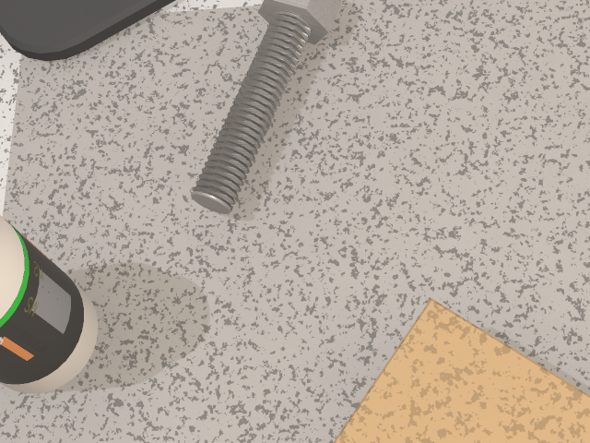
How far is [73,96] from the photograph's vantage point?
418mm

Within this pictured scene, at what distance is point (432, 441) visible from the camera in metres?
0.309

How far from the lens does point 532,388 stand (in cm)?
31.0

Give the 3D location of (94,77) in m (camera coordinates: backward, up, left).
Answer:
(-0.419, 0.056, 0.078)

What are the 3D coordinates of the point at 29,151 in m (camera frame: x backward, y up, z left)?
(-0.412, 0.027, 0.102)

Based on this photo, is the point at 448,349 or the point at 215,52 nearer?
the point at 448,349

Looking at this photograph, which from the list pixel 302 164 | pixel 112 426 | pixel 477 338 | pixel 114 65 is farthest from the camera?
pixel 114 65

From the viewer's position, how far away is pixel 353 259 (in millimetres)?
376

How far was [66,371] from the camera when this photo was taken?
369 millimetres

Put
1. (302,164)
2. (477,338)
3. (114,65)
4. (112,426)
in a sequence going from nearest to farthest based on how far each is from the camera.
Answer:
(477,338) < (112,426) < (302,164) < (114,65)

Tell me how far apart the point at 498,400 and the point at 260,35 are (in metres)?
0.176

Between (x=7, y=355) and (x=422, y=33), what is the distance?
190mm

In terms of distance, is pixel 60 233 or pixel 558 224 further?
pixel 60 233

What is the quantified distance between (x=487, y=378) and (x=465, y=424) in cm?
1.5

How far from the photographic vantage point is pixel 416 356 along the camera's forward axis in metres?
0.319

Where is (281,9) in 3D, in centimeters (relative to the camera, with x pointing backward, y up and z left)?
(-39.4, 7.7, 0.5)

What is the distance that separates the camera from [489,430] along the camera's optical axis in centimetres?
30.8

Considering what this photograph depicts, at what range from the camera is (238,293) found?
1.239 feet

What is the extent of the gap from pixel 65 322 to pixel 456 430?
13.1 centimetres

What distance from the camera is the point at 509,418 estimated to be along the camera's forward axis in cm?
30.8

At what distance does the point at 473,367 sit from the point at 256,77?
135 millimetres

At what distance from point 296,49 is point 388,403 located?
5.56 inches
